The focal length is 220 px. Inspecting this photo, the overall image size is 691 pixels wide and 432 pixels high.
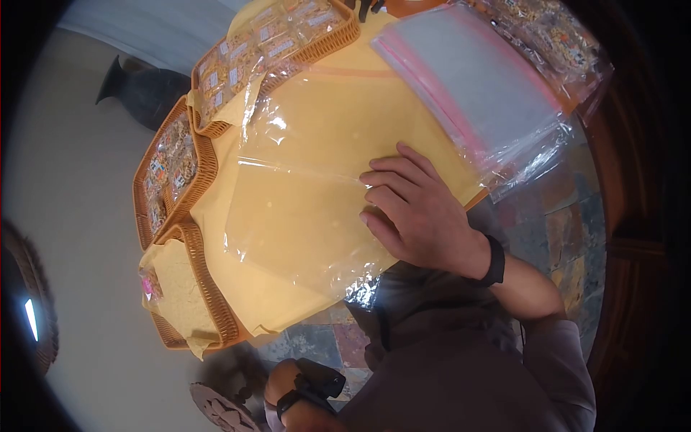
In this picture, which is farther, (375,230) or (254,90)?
(254,90)

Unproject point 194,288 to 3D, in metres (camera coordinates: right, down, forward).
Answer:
(-0.298, 0.163, 0.360)

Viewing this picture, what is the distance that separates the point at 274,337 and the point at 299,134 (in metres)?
1.23

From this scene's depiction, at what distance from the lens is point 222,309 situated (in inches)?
12.85

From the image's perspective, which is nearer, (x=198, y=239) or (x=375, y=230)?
(x=375, y=230)

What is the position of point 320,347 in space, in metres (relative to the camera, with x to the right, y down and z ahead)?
(-0.107, 0.747, 1.031)

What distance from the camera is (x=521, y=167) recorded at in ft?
0.68

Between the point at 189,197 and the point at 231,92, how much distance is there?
8.12 inches

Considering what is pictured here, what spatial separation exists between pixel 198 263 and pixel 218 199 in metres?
0.12

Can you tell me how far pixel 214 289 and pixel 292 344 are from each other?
0.98m

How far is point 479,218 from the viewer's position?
17.78 inches

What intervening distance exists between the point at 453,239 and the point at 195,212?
17.01 inches

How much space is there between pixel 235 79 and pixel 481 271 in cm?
45.6

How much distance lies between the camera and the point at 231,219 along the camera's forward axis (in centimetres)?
32.6

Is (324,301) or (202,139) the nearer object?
(324,301)

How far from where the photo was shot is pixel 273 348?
1.12 metres

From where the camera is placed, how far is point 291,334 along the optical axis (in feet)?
3.60

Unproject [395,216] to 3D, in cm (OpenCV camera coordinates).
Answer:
(5.2, 0.7, 20.5)

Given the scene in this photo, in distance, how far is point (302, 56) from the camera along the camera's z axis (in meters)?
0.28

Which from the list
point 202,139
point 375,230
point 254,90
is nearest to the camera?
point 375,230

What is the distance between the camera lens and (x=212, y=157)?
34.9cm

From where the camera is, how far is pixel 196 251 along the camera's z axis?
1.114 ft

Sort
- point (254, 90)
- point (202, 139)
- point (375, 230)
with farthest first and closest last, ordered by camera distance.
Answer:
point (202, 139), point (254, 90), point (375, 230)
